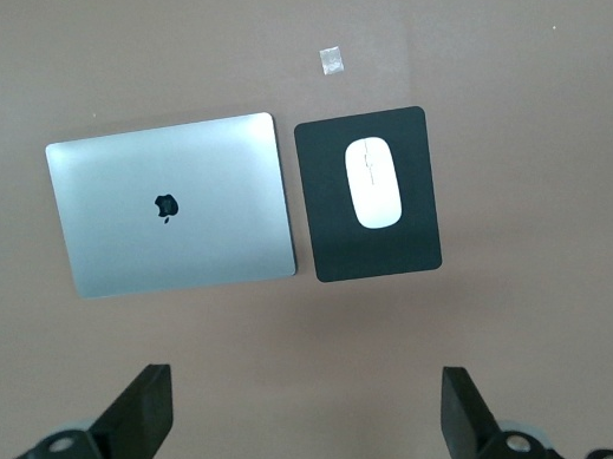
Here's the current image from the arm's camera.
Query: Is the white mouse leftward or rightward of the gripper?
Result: right
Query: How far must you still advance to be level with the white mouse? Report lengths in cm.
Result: about 42.2 centimeters
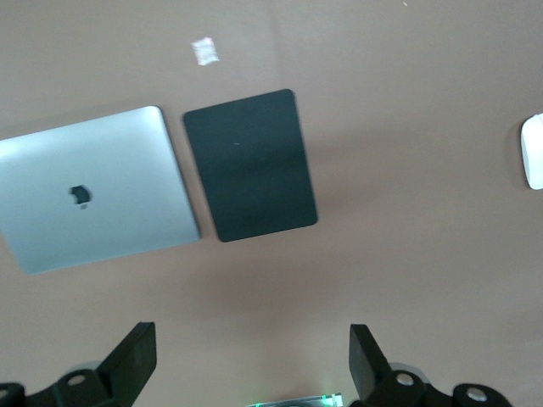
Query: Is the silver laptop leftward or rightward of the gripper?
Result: left
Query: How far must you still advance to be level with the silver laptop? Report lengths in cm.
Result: about 33.4 centimeters
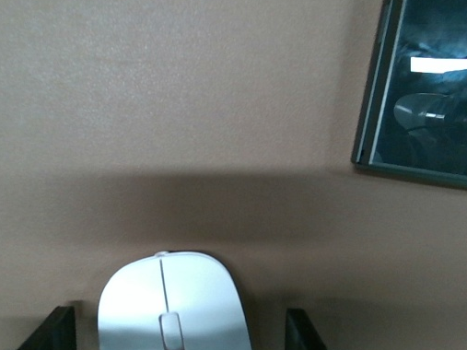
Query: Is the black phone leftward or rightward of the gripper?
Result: right
